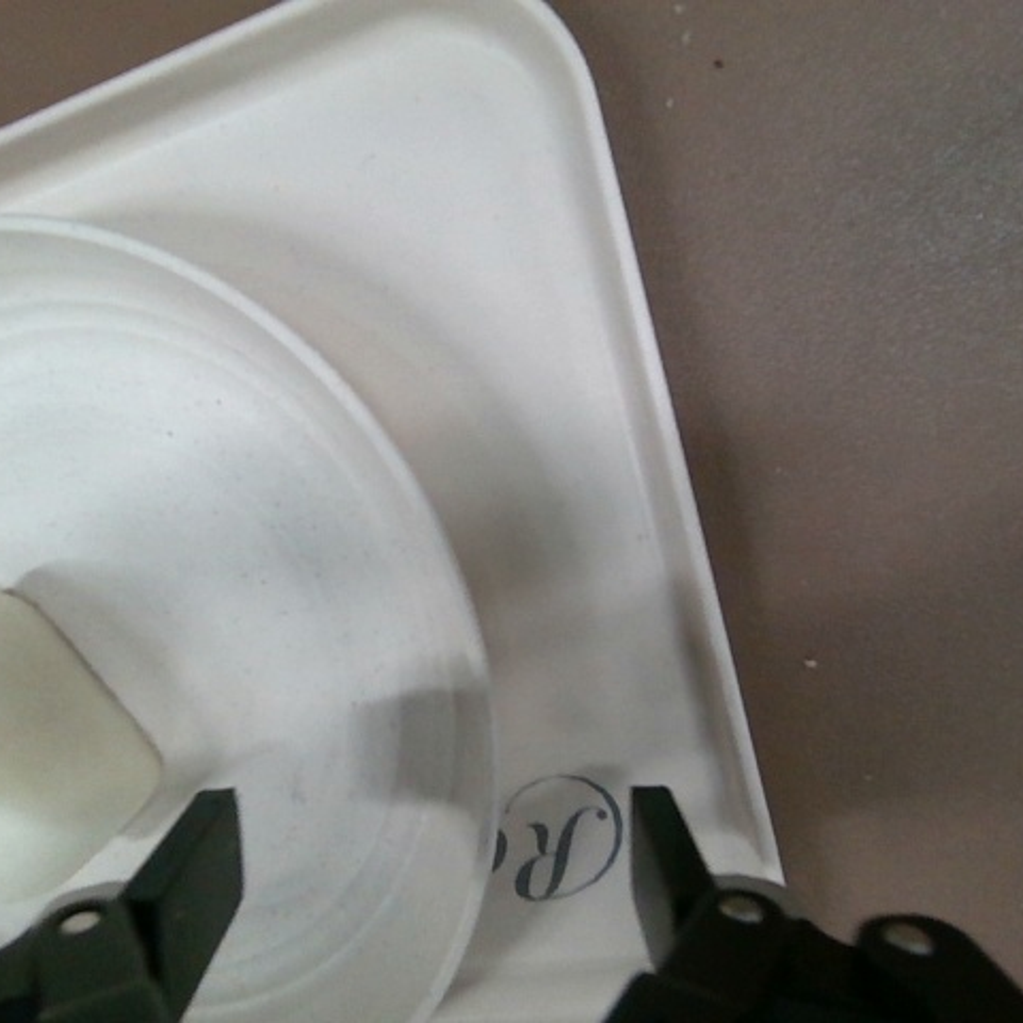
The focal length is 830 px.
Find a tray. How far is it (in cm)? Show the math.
Pixel: (386, 169)
Endpoints: (121, 77), (771, 837)
Size in the image = sqrt((771 - 121)^2 + (837 - 77)^2) = 1000 px
Actual size: about 19.1 cm
Depth = focal length * actual size / size in the image = 830 * 19.1 / 1000 = 15.9 cm
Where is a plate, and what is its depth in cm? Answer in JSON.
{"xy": [50, 414], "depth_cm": 18.4}
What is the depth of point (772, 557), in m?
0.158
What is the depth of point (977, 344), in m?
0.145
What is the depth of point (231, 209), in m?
0.167
